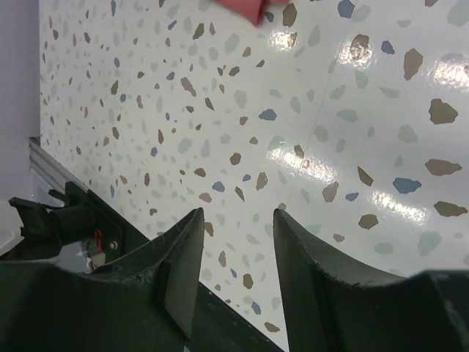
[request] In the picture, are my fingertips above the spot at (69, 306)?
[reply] Yes
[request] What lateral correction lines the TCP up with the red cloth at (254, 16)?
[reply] Right 0.014 meters
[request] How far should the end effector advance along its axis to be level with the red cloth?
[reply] Around 0.197 meters
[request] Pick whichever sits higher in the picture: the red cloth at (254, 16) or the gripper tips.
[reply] The red cloth at (254, 16)
